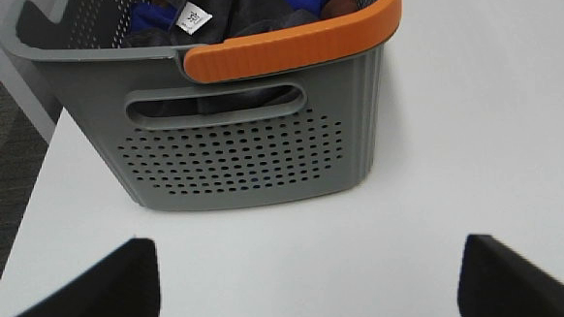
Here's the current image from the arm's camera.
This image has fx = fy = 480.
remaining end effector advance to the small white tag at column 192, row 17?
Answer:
Approximately 35.1 cm.
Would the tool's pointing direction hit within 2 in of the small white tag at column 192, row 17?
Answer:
no
